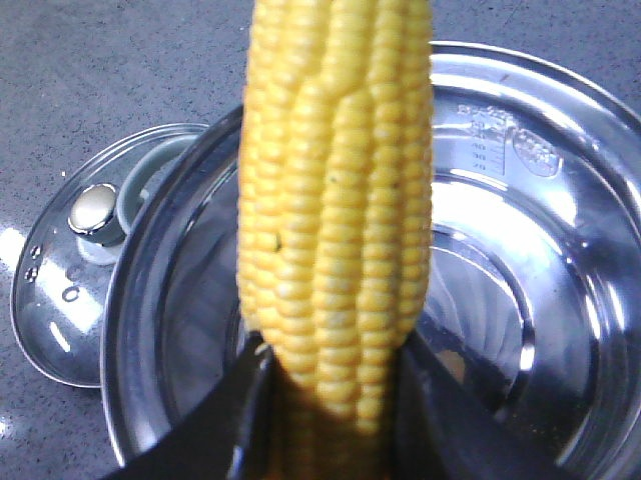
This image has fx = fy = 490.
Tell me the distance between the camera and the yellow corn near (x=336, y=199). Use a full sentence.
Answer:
By my estimate, the yellow corn near (x=336, y=199) is 3.5 inches from the camera.
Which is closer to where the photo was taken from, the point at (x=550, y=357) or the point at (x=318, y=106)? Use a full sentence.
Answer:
Of the point at (x=550, y=357) and the point at (x=318, y=106), the lower depth value goes to the point at (x=318, y=106).
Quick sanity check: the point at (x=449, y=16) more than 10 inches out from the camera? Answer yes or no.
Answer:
yes
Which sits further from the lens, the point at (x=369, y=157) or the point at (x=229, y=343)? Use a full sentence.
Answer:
Between the point at (x=229, y=343) and the point at (x=369, y=157), the greater distance from the camera belongs to the point at (x=229, y=343).
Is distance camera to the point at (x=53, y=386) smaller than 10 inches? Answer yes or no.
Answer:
no
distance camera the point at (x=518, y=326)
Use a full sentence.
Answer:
The point at (x=518, y=326) sits 10.2 inches from the camera.
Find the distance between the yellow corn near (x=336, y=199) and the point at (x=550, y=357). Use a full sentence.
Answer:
The direct distance between the yellow corn near (x=336, y=199) and the point at (x=550, y=357) works out to 7.8 inches.
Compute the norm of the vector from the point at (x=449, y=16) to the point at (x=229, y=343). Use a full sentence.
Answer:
Measured in 3D, the distance from the point at (x=449, y=16) to the point at (x=229, y=343) is 13.6 inches.
